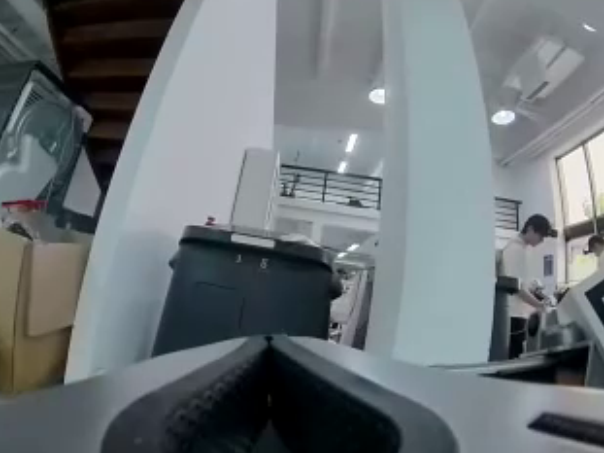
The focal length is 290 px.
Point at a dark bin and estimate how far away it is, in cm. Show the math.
Pixel: (235, 292)
Endpoints: (167, 290), (331, 290)
Apparent size = 331 − 167 = 164 px
True size ≈ 52.0 cm
Depth = focal length × true size ÷ apparent size = 290 × 52.0 ÷ 164 = 92.0 cm
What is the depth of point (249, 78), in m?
2.206
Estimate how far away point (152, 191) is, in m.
1.026
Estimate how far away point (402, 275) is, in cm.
53.3
